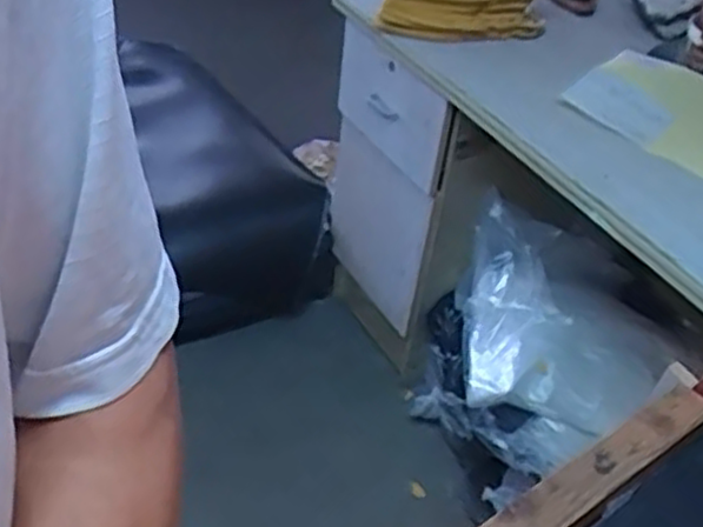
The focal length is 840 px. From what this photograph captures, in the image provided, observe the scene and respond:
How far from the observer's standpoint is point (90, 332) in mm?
328

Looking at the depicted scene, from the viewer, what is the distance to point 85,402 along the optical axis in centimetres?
33.3

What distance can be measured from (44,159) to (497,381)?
112.3 cm

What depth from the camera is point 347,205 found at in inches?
66.21

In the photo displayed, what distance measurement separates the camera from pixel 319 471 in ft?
5.372

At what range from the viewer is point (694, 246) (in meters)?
0.947

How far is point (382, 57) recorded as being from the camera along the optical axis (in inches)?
54.73

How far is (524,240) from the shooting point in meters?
1.426

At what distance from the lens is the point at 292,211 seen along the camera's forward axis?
1.919 m

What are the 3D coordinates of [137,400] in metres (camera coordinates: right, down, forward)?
(-0.088, 0.057, 0.343)

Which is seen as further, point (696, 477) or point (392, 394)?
point (392, 394)

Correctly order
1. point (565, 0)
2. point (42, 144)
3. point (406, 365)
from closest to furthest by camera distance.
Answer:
point (42, 144) → point (565, 0) → point (406, 365)

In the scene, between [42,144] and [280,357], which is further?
[280,357]

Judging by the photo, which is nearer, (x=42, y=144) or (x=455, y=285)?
(x=42, y=144)

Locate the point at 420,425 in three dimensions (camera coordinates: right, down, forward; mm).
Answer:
(139, 324, 1676)

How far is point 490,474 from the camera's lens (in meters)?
1.521

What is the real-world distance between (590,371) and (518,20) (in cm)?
58.2

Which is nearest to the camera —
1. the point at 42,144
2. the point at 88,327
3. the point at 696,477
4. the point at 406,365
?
the point at 42,144

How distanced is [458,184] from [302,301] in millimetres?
557

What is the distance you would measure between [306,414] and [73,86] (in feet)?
4.954

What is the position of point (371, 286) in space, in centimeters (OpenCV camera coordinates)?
(4.1, 4.7, 171.3)

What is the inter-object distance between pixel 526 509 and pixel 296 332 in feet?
4.482

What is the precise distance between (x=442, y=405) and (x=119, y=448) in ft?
4.371
